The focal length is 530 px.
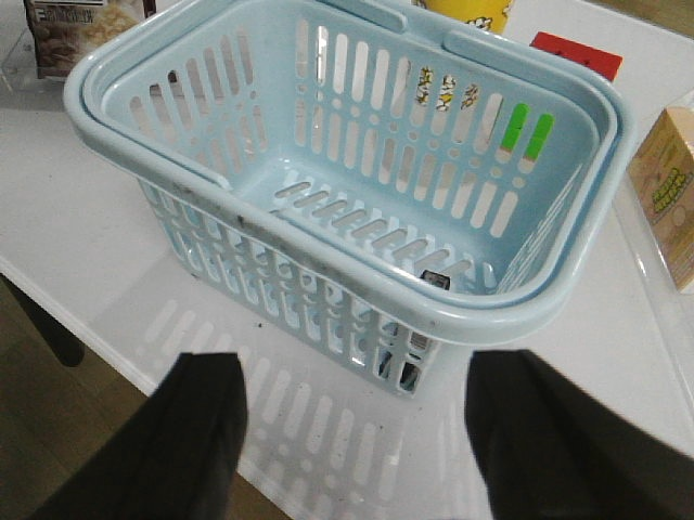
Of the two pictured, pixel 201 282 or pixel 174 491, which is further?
pixel 201 282

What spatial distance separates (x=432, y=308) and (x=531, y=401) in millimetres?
145

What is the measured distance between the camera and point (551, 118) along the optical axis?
1.264 ft

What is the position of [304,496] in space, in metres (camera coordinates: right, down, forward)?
(-0.027, 0.168, 0.362)

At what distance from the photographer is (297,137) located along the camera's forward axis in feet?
1.72

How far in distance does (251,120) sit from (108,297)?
0.639 ft

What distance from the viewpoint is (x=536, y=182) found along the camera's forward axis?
16.01 inches

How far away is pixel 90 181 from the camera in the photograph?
1.723 feet

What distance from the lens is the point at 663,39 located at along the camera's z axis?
28.93 inches

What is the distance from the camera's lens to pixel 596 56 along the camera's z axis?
540 millimetres

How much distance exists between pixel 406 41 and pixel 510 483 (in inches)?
14.44

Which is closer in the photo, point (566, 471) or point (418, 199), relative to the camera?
point (566, 471)

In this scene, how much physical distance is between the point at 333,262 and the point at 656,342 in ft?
1.12

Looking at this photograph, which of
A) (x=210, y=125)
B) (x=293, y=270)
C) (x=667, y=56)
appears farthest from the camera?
(x=667, y=56)

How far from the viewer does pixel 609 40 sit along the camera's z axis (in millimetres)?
726

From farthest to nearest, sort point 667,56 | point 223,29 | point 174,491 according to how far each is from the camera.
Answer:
1. point 667,56
2. point 223,29
3. point 174,491

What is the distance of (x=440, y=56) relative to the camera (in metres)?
0.39

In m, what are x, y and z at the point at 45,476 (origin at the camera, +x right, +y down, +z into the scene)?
(-0.598, 0.459, 1.079)

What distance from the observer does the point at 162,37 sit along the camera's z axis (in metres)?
0.36

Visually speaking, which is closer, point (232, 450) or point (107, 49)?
point (232, 450)

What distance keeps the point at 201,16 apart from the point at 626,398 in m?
0.43

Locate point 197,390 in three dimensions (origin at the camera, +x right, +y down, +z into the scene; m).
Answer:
(-0.027, 0.026, 0.098)

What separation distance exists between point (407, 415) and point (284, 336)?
11.4cm
